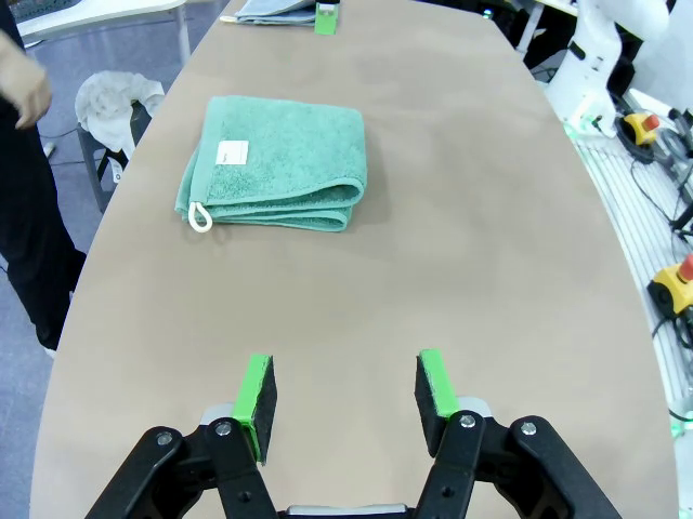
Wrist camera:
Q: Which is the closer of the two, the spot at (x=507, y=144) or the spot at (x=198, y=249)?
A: The spot at (x=198, y=249).
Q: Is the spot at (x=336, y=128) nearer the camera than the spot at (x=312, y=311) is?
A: No.
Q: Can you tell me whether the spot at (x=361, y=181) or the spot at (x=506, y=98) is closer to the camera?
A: The spot at (x=361, y=181).
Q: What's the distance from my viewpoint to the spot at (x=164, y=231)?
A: 13.7 inches.
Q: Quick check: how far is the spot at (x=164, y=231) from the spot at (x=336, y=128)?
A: 8.3 inches.
